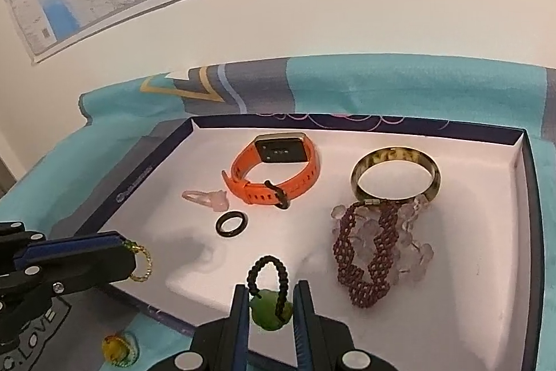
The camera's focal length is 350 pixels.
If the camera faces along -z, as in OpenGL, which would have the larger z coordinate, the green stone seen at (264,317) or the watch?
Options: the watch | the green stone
the green stone
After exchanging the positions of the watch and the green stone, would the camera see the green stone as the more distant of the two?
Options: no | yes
yes
